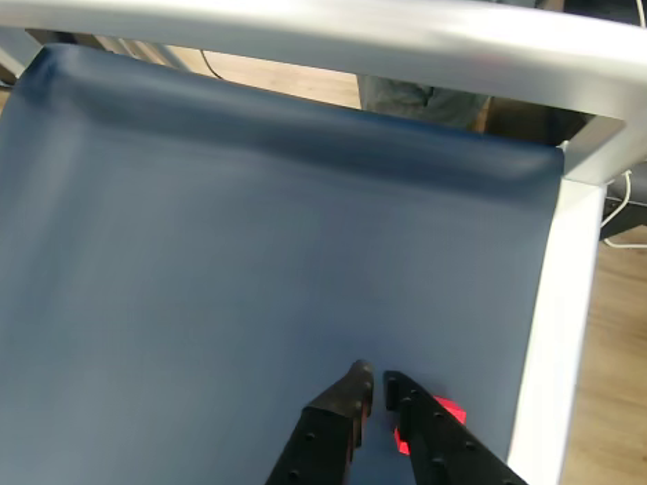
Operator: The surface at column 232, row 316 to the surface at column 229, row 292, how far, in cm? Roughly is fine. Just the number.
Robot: 1
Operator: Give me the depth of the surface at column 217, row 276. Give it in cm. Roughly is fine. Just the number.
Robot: 17
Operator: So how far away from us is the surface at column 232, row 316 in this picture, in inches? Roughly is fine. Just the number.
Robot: 6
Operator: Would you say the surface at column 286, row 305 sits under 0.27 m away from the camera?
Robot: Yes
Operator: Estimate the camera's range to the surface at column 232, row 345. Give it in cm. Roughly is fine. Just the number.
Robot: 16
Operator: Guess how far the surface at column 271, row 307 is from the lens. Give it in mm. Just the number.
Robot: 164
